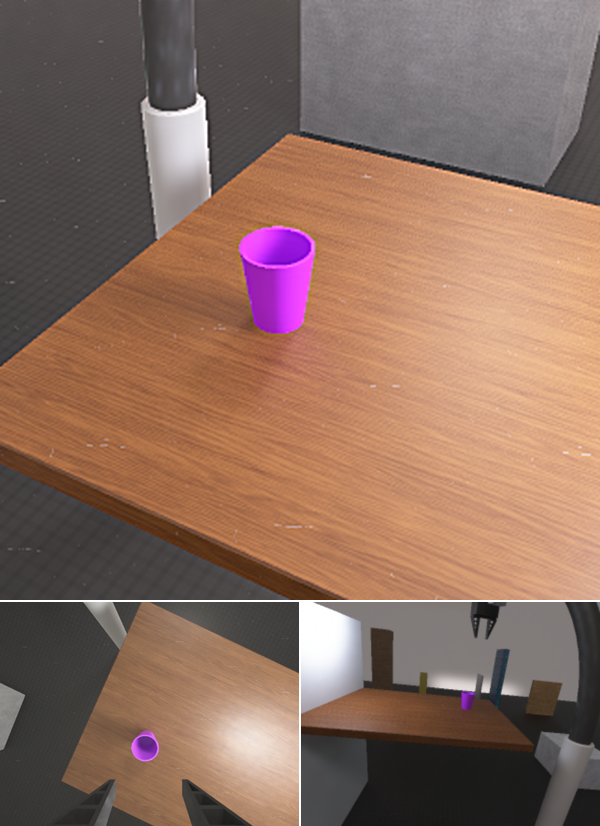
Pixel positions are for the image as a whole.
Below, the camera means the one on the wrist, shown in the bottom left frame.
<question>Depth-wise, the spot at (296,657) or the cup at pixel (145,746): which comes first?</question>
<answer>The cup at pixel (145,746) is closer to the camera.</answer>
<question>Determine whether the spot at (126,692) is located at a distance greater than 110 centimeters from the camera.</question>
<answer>no</answer>
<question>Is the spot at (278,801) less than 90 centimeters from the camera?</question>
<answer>yes</answer>
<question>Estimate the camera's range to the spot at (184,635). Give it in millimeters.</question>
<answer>425 millimeters from the camera.</answer>
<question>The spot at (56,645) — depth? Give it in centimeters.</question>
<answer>Approximately 113.7 centimeters.</answer>
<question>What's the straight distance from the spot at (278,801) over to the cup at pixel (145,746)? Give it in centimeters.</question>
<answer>Approximately 44.9 centimeters.</answer>
